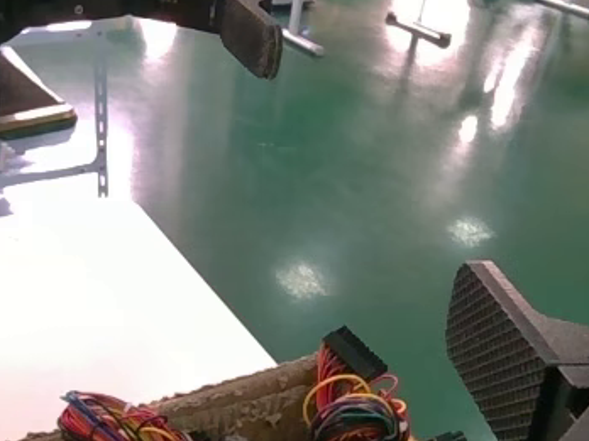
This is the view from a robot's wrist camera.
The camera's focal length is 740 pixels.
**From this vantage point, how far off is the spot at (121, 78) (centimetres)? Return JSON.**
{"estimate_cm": 305.4}

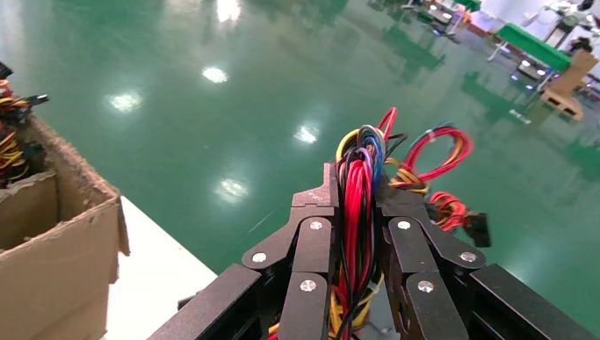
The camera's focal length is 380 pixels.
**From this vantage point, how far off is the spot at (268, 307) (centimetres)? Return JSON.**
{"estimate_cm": 9.8}

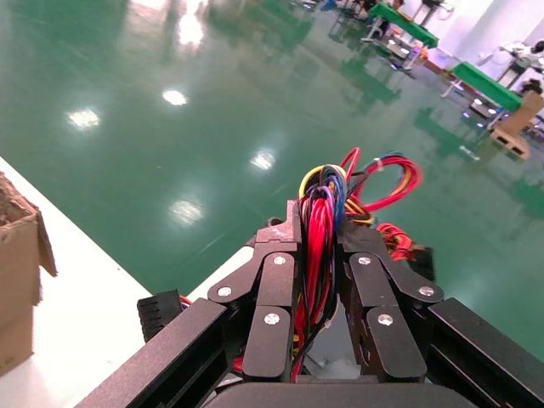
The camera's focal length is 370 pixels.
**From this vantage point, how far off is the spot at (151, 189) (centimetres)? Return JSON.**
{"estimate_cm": 170.0}

